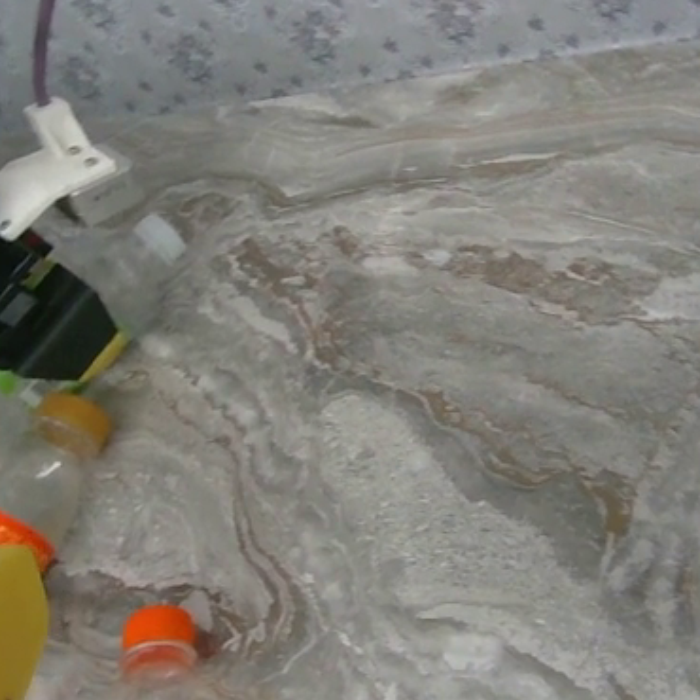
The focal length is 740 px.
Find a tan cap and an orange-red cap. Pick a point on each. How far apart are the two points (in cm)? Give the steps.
Tan cap: at (69, 419), depth ≈ 39.3 cm
Orange-red cap: at (161, 621), depth ≈ 31.4 cm
Gap across the image ≈ 10.5 cm
Depth gap = 39.3 - 31.4 = 7.9 cm
Distance = √(gap across the image² + depth gap²) = √(10.5² + 7.9²) = 13.1 cm
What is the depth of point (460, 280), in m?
0.432
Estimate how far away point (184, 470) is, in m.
0.399
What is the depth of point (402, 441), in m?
0.374
